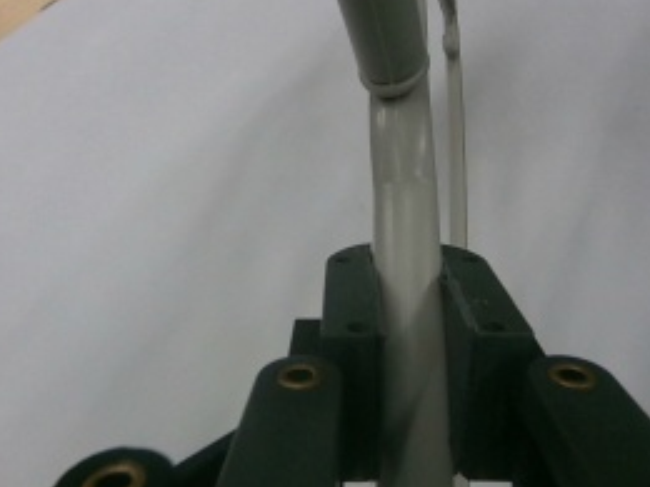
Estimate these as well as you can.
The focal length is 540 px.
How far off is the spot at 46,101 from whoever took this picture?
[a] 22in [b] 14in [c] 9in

[b] 14in

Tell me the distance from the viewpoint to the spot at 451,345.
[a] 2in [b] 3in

[b] 3in

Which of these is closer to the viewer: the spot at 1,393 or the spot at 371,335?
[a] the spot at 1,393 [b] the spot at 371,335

[b] the spot at 371,335

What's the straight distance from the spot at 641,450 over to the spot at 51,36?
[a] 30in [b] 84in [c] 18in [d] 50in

[c] 18in

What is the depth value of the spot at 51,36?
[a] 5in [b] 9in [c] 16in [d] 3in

[c] 16in

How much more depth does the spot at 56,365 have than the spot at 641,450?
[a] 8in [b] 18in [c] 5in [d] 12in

[a] 8in

